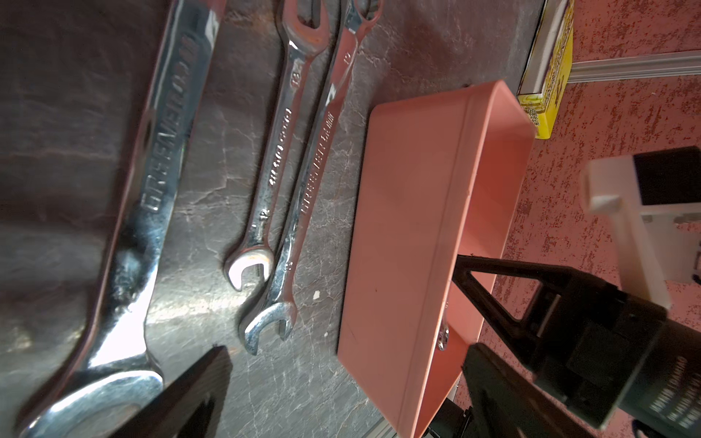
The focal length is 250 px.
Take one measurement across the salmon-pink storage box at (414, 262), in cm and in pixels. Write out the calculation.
Actual size ≈ 21.1 cm
Endpoints: (375, 405), (462, 88)
Size in pixels = √((462 − 375)² + (405 − 88)²) = 329 px
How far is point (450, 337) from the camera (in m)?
0.269
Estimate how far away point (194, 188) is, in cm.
11.3
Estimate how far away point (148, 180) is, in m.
0.098
